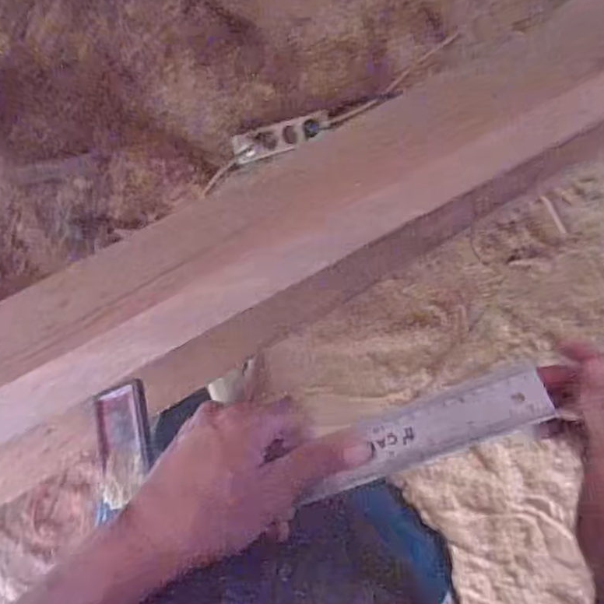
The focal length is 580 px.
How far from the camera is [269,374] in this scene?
1.24 m

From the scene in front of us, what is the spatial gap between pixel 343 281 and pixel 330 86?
39.7cm

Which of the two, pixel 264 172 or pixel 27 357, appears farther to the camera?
pixel 264 172

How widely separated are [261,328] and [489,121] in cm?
68.4

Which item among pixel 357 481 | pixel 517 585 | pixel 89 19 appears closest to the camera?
pixel 357 481

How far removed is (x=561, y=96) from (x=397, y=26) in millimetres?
418

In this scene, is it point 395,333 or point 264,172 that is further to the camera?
point 395,333

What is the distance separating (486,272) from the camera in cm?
132.2

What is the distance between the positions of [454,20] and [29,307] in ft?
3.62

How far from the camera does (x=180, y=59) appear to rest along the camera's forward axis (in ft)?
3.60

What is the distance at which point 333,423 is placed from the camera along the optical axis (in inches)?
49.65

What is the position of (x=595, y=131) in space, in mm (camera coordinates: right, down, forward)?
(645, -374, 1281)

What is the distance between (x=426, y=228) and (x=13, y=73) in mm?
857

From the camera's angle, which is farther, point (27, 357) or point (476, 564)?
point (476, 564)

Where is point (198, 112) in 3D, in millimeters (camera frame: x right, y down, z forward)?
(-193, -352, 1079)

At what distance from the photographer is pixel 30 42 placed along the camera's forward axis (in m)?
1.00

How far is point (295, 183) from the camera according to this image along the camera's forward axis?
1153 millimetres

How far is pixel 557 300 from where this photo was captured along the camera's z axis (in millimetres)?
1354

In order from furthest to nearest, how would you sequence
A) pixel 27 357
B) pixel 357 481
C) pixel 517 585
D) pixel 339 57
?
pixel 517 585
pixel 339 57
pixel 27 357
pixel 357 481

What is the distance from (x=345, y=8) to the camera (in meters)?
1.12

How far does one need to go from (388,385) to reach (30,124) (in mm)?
866

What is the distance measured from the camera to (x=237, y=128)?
1.09 metres

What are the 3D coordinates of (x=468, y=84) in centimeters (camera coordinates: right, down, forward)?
(36.4, -47.6, 127.5)
